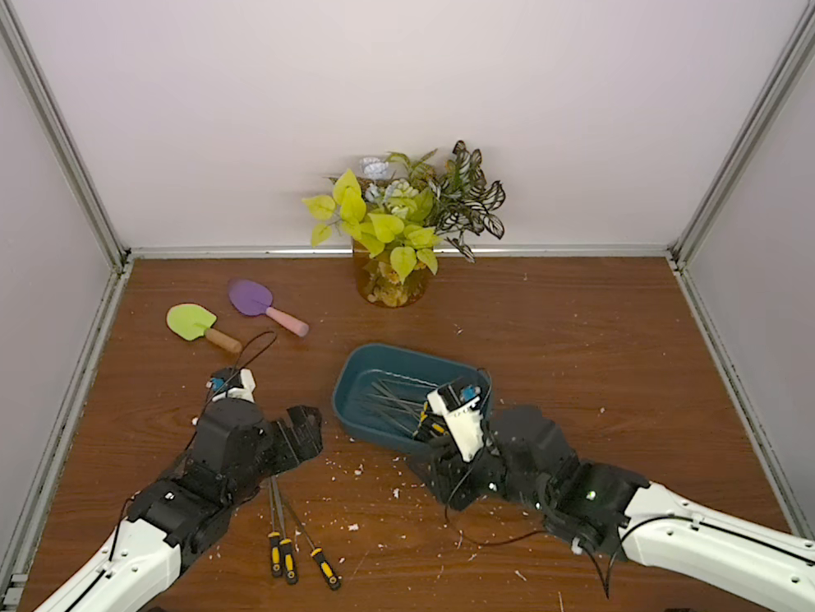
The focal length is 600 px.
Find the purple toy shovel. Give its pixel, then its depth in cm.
(255, 301), 116.8 cm
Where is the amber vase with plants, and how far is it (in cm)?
(400, 209), 103.8 cm
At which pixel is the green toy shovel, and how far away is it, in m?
(193, 323), 1.126 m
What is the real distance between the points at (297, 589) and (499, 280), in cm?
69.2
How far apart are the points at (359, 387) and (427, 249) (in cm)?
26.3
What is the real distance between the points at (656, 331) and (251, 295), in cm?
77.4
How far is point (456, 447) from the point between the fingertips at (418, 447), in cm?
10.1
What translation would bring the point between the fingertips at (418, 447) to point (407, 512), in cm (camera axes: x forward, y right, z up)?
9.6, -0.7, -11.9
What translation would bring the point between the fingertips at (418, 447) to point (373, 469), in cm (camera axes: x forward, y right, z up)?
14.6, -5.9, -6.9
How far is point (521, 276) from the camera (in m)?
1.212
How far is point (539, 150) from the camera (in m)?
1.079
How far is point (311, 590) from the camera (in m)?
0.830
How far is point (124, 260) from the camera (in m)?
1.265
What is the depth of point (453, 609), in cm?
81.5
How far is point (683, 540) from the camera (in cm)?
52.0
